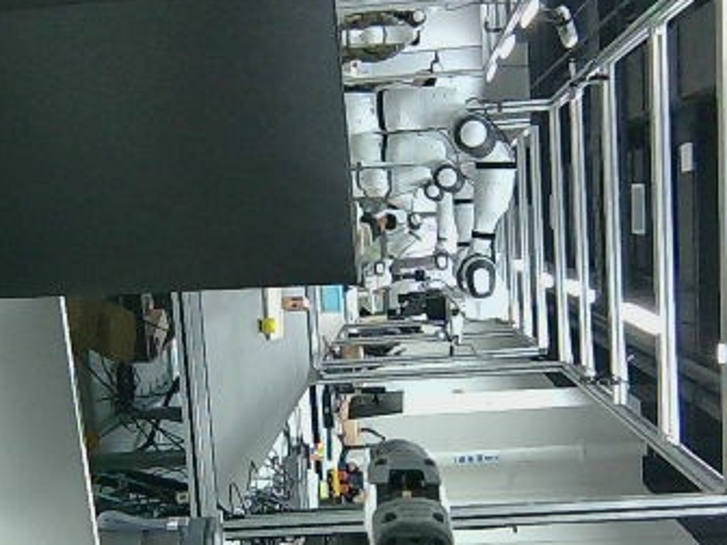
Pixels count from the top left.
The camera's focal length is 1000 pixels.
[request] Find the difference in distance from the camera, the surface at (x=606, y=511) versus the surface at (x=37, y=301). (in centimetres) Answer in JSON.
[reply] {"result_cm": 127.2}
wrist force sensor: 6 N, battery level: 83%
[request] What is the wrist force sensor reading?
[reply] 6 N
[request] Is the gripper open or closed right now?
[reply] I can't tell, because no gripper fingers are clearly visible in this photo.
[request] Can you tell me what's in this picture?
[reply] It is a sideways view of a workshop or lab with white robot arms, metal frames, bright ceiling lights, a tangle of cables and a large dark panel in the upper left.
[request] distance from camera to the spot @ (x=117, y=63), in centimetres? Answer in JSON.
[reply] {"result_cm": 65.2}
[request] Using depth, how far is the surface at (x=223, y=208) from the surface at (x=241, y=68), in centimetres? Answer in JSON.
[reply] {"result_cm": 9.8}
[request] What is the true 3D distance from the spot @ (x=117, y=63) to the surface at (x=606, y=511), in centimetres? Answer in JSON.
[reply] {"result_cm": 169.5}
